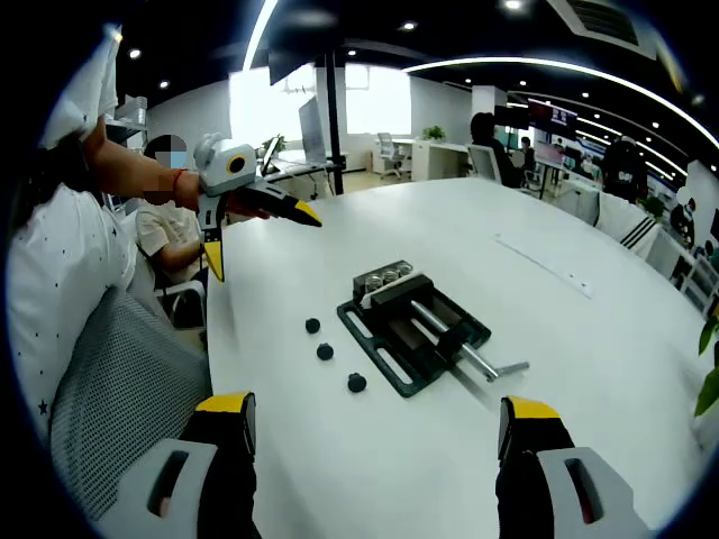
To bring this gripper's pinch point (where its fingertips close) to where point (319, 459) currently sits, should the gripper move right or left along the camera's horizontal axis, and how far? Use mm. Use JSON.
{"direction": "left", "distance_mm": 47}

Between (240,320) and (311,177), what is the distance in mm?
841

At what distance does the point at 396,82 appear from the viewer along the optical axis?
3.169 meters

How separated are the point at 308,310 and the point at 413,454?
22.3cm

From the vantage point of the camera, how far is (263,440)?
6.76 inches

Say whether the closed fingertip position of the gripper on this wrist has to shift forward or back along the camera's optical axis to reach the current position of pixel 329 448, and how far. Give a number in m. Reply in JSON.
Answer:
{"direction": "forward", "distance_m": 0.045}

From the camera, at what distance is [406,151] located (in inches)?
132.30

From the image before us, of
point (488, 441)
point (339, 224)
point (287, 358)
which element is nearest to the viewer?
point (488, 441)

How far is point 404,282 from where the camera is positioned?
282 millimetres

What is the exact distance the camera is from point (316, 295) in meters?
0.341

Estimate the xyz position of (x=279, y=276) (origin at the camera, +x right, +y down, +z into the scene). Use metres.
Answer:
(-0.152, -0.011, 0.383)

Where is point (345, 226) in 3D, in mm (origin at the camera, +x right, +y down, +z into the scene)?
(-55, -130, 535)

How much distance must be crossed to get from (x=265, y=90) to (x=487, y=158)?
10.696 ft

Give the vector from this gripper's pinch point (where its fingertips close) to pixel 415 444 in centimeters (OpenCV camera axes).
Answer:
(3.6, 7.8, 4.6)

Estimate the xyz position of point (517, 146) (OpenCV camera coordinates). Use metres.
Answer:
(2.099, -1.944, 2.503)

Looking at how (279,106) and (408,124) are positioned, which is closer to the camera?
(279,106)

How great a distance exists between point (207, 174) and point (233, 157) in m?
0.040

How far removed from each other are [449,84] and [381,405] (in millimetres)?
5617

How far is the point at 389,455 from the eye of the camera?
16.4cm

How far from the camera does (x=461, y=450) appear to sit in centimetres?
16.0

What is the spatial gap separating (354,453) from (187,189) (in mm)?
382

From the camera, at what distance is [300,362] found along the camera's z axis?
0.248 meters

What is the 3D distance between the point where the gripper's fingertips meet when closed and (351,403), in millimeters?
101

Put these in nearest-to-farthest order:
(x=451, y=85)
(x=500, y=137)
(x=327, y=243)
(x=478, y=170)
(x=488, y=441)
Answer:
(x=488, y=441)
(x=327, y=243)
(x=478, y=170)
(x=500, y=137)
(x=451, y=85)

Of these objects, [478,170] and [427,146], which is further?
[427,146]

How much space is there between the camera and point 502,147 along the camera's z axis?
1.428 meters

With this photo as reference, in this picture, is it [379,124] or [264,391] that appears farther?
[379,124]
